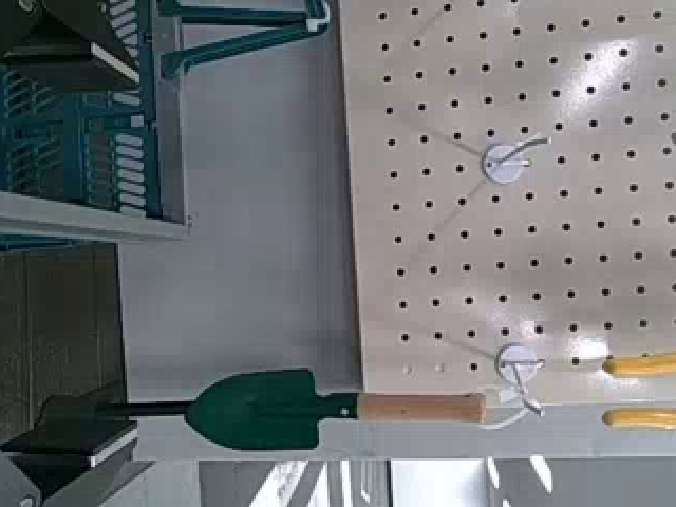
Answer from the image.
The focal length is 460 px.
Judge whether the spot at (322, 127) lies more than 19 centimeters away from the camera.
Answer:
yes
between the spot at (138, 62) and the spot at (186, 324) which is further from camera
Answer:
the spot at (186, 324)
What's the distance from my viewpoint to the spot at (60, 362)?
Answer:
41.4 centimeters
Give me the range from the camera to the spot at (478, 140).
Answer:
39.4 centimeters
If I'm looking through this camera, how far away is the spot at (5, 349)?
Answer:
36.5 centimeters
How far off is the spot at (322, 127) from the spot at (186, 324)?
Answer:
24.4 centimeters
